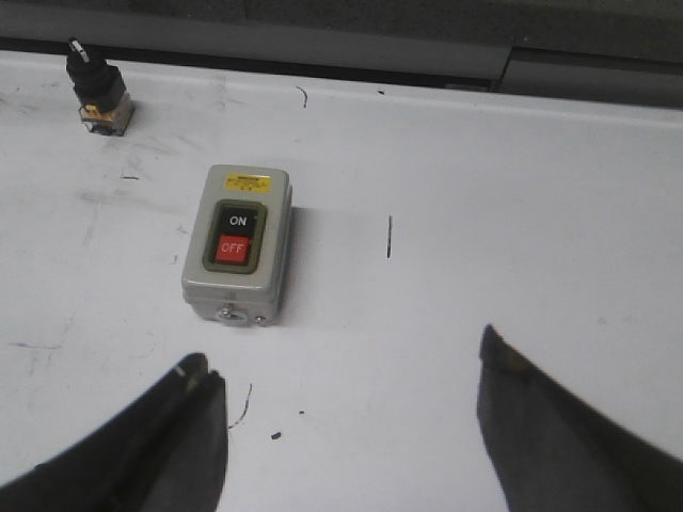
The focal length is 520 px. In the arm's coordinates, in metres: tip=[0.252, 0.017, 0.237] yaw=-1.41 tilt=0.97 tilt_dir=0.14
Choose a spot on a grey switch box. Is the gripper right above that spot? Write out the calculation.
Grey switch box: at (238, 242)
Where the gripper would land: below the picture
Error right in the picture ≈ -0.064 m
Error up in the picture ≈ 0.145 m
Picture right, in the arm's axes = (cos(yaw), sin(yaw)) = (cos(-1.41), sin(-1.41)) = (0.160, -0.987)
Picture up, in the arm's axes = (-sin(yaw), cos(yaw)) = (0.987, 0.160)
Move = error right × picture right + error up × picture up = -0.064 × (0.160, -0.987) + 0.145 × (0.987, 0.160) = (0.133, 0.086) m
Target = tip + move = (0.252, 0.017) + (0.133, 0.086) = (0.385, 0.103) m
Length of the move = √(0.133² + 0.086²) = 0.158 m
Lined up (within 0.02 m)? 0.158 ≥ 0.02, so no
